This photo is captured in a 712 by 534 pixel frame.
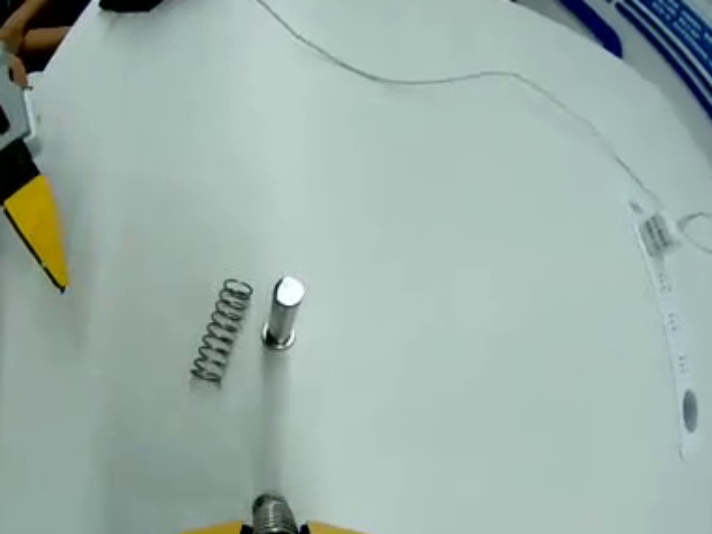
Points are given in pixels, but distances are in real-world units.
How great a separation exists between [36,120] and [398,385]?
0.711 feet

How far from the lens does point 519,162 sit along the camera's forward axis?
31.3cm

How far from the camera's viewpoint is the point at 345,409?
0.186m

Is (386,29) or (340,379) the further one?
(386,29)

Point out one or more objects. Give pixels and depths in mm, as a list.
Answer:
- spring (272, 533): 100 mm

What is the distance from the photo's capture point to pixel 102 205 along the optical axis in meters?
0.204

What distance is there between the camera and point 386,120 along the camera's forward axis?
29.0cm

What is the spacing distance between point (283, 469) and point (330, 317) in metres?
0.081

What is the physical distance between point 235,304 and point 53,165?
0.173m

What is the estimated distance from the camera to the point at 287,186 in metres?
0.238

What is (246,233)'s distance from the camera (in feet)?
0.711

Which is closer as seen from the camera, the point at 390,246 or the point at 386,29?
the point at 390,246

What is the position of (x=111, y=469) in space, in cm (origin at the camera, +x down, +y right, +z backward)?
(9.3, -11.3, -14.2)

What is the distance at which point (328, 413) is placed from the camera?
0.183m

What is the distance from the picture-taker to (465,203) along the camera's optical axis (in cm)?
27.0

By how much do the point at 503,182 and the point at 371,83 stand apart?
5.17 inches

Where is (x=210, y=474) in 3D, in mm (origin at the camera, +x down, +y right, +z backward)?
(95, -65, -155)

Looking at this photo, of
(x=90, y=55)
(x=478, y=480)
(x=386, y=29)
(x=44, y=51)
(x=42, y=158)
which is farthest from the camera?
(x=44, y=51)
